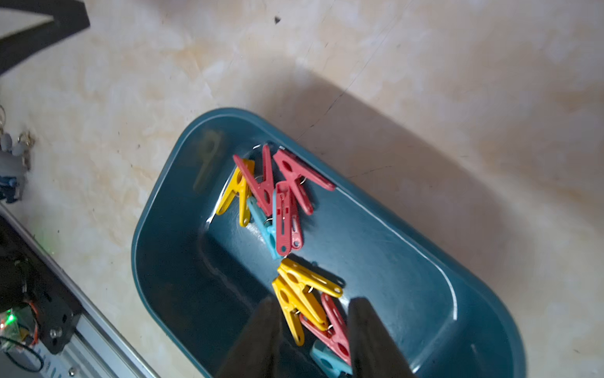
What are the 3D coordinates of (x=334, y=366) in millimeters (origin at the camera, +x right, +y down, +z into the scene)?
(27, 134, 221)

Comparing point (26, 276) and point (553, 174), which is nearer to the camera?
point (553, 174)

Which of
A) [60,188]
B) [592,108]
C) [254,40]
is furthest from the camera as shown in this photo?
[60,188]

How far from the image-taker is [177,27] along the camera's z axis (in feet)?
0.85

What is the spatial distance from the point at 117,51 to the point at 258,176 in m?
0.22

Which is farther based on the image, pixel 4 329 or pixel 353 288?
pixel 4 329

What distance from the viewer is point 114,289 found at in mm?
313

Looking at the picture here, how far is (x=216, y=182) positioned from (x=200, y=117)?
0.08 metres

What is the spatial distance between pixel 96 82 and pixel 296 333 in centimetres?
33.3

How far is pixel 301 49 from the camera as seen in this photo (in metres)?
0.22

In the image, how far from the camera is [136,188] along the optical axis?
0.29 m

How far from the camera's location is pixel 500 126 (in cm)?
17.9

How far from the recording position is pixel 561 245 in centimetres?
17.5

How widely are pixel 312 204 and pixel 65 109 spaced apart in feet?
1.07

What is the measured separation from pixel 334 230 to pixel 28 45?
0.768 ft

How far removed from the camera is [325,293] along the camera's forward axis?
222mm

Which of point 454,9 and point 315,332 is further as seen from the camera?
point 315,332

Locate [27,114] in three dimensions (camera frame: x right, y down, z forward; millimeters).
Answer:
(-356, -92, 343)

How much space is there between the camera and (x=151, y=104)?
27.6cm

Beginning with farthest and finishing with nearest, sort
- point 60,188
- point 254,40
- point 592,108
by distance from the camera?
point 60,188
point 254,40
point 592,108

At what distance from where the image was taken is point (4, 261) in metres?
0.34

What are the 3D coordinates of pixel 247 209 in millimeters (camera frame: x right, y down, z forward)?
(-49, 16, 236)

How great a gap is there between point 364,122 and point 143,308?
29.9 centimetres
